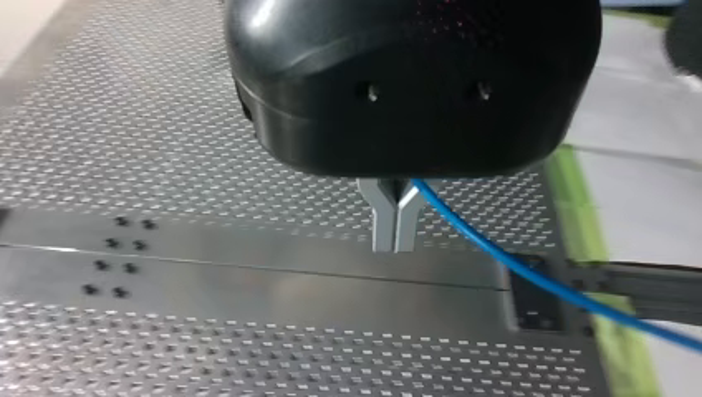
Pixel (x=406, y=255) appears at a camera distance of 59 centimeters.
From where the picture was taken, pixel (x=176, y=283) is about 53 centimeters away.
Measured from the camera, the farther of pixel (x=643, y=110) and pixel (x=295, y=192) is pixel (x=643, y=110).
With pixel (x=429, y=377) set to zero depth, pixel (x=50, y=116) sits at 18 centimeters.
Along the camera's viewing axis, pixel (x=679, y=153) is 77 centimeters out.
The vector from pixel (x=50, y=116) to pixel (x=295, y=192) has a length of 35 centimeters.
